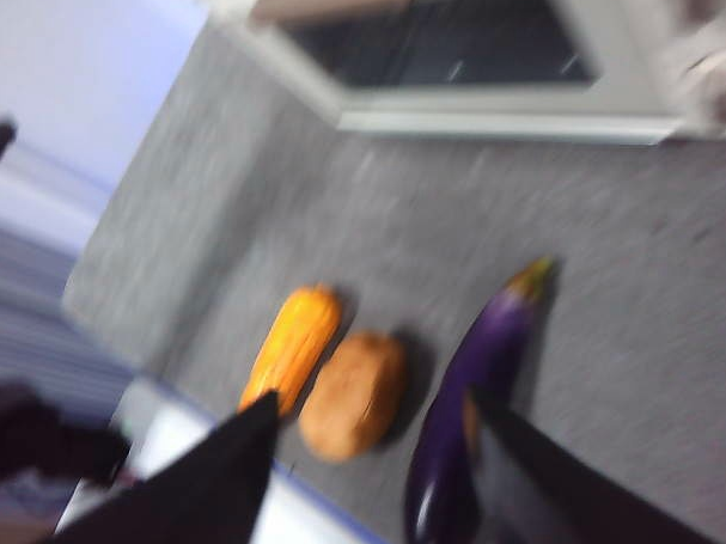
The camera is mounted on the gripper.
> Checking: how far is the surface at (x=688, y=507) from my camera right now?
264 millimetres.
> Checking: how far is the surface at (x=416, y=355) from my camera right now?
393 millimetres.
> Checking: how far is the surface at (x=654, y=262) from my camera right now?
318 millimetres.
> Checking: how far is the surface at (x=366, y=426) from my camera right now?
348 millimetres.
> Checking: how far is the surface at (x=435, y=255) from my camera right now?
416 millimetres.
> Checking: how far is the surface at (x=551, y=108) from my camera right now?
346 millimetres.
